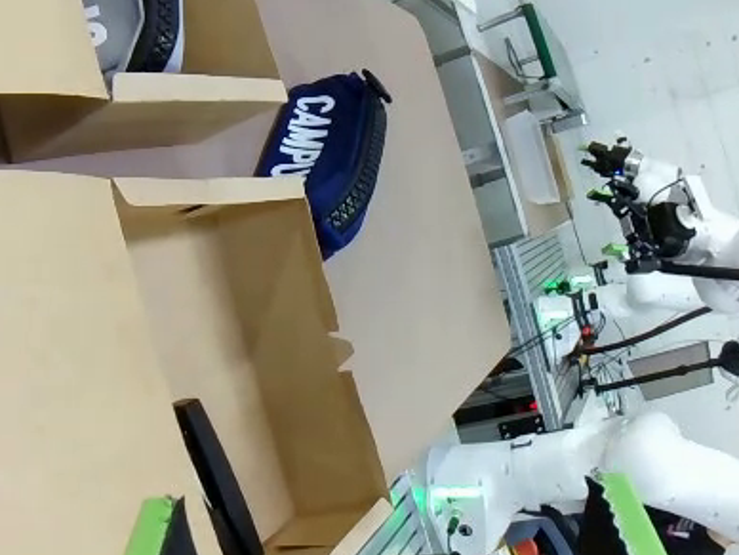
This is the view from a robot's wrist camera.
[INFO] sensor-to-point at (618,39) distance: 297.4 cm.
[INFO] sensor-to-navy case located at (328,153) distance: 62.3 cm.
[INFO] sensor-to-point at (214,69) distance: 49.6 cm.
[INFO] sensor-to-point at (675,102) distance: 291.6 cm.
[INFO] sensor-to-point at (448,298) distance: 93.5 cm.
